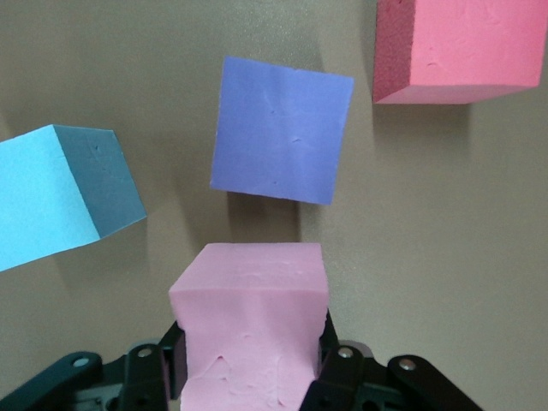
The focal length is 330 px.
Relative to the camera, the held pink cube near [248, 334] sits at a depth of 12.7 cm.
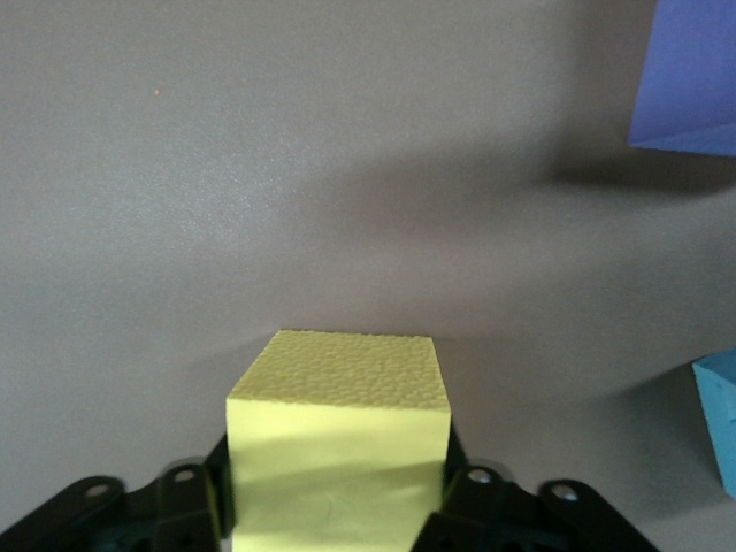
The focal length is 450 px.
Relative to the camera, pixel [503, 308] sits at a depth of 17.0 cm.
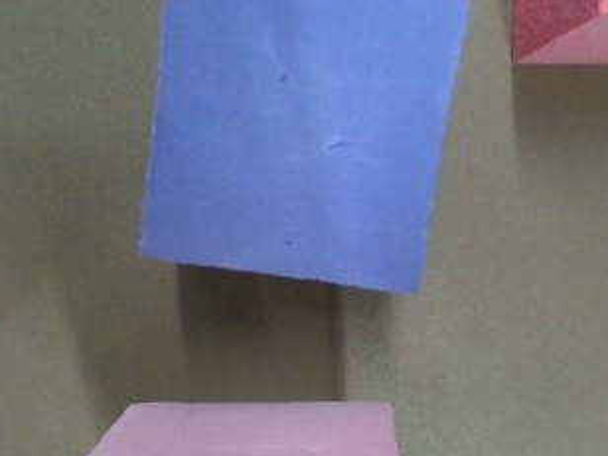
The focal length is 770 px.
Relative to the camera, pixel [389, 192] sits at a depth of 15.8 cm.
